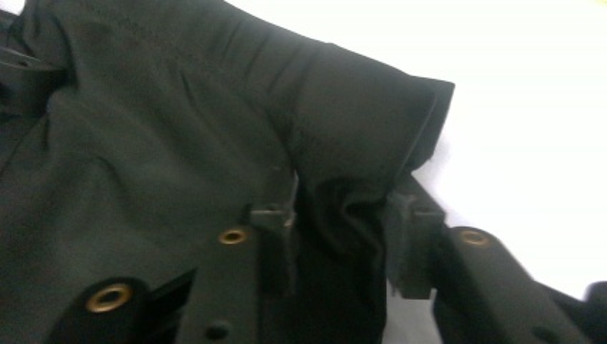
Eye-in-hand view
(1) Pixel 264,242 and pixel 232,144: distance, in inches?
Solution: 2.9 inches
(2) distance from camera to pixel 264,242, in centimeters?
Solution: 7.5 centimeters
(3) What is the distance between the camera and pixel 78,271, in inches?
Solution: 5.3 inches
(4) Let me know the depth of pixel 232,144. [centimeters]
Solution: 13.9 centimeters
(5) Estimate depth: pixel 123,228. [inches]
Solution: 5.6 inches
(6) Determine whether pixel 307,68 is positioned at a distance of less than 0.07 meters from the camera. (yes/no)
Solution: no
